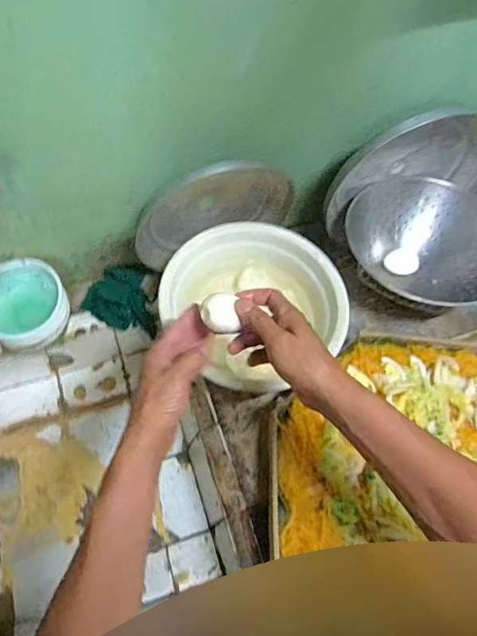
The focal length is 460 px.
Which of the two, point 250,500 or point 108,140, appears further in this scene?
point 250,500

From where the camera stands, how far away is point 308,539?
0.539 m

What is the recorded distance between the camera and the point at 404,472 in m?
0.416

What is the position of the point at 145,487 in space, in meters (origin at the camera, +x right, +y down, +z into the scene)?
(-0.084, 0.146, 0.412)

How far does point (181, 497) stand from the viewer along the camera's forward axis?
0.698 m

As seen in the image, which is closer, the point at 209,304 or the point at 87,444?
the point at 209,304

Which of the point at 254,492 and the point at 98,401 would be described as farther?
the point at 98,401

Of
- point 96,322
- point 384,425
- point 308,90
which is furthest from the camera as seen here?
point 96,322

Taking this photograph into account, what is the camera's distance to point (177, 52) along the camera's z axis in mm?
439

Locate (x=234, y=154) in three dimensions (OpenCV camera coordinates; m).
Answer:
(-0.007, -0.214, 0.578)

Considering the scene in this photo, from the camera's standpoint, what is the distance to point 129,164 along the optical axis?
536mm

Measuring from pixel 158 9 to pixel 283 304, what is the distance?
1.026ft

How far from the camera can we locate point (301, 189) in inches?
26.20

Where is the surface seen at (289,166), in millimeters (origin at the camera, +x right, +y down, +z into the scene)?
(69, -214, 631)

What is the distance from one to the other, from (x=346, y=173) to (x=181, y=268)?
28.2 cm

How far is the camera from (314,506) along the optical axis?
55.5 centimetres

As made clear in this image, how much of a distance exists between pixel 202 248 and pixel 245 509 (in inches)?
13.68

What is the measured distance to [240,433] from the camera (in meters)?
0.646

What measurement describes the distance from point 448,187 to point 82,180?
558mm

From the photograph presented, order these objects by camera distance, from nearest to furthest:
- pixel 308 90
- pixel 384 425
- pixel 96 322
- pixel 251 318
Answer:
1. pixel 384 425
2. pixel 251 318
3. pixel 308 90
4. pixel 96 322

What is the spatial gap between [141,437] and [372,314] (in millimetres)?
457

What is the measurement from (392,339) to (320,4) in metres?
0.428

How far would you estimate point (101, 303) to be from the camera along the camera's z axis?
690 mm
